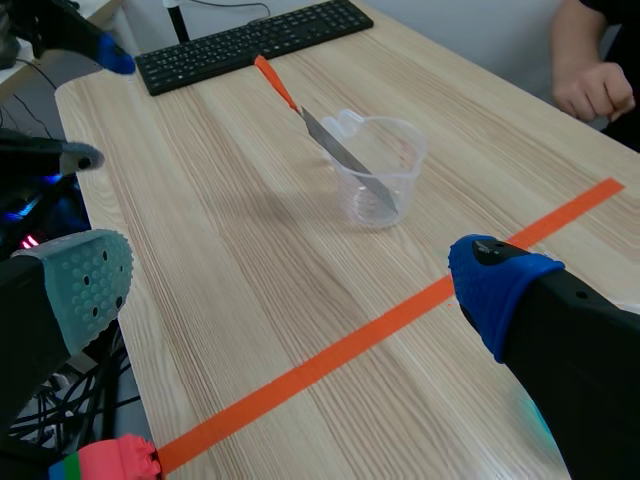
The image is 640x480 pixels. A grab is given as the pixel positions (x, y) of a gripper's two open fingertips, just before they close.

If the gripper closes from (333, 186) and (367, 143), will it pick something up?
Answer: Yes

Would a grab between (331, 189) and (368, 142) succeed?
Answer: Yes

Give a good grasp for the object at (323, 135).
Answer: [[315, 157], [365, 109]]

